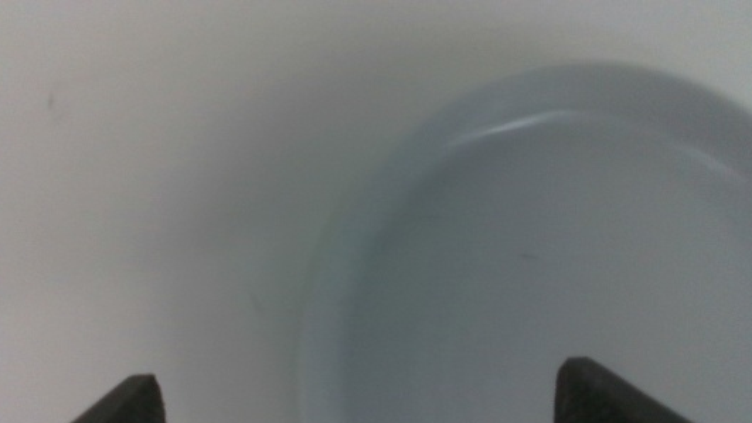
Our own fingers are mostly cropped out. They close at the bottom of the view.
- end effector tip to the grey bowl near <555, 283> distance: 0.110 m.
